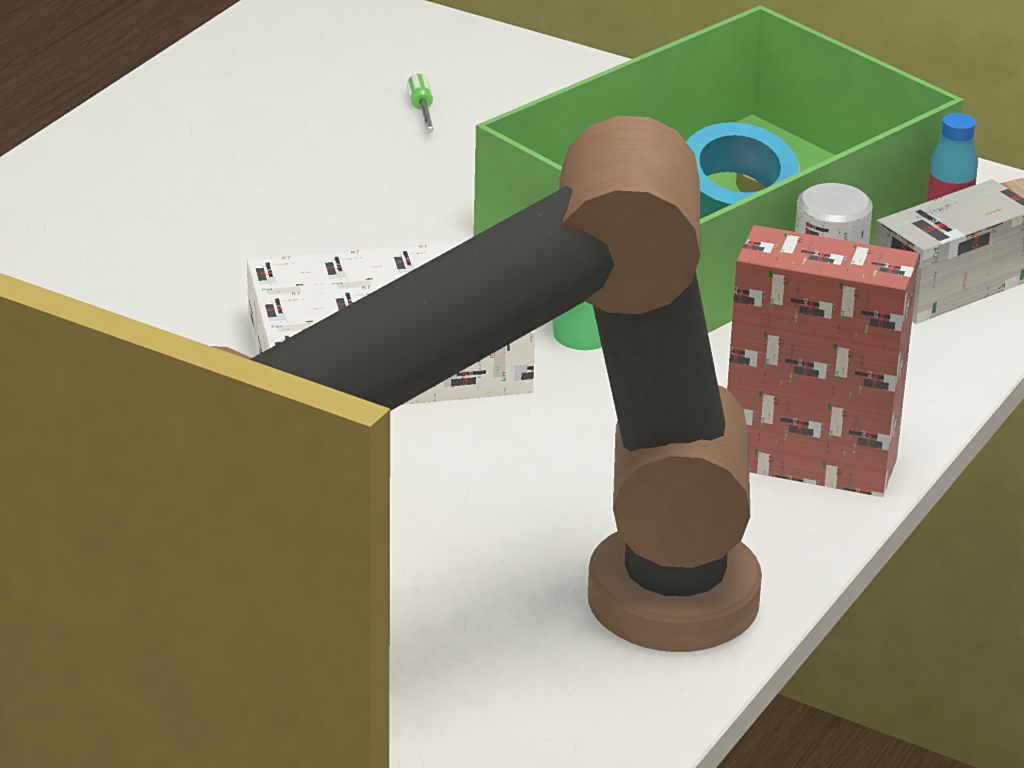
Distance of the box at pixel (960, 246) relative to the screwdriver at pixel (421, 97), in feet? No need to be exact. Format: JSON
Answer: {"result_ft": 2}
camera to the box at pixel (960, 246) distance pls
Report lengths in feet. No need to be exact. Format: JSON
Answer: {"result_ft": 9}
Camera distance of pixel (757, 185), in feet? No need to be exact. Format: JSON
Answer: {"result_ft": 10}
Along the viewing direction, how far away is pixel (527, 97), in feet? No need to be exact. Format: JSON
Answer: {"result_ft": 10}
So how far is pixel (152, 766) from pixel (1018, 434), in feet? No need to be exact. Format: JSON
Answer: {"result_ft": 6}
